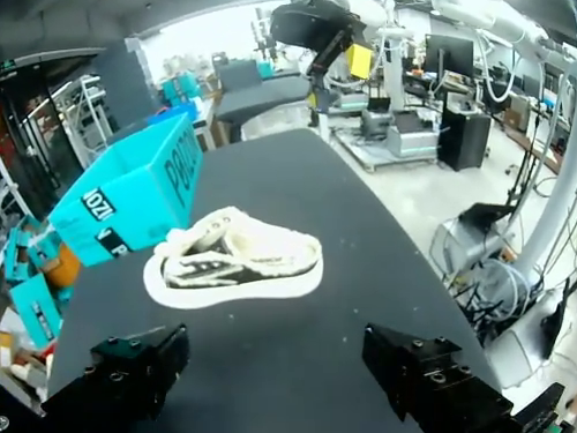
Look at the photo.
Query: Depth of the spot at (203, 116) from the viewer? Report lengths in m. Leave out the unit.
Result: 1.376
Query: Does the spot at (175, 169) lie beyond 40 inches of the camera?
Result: No
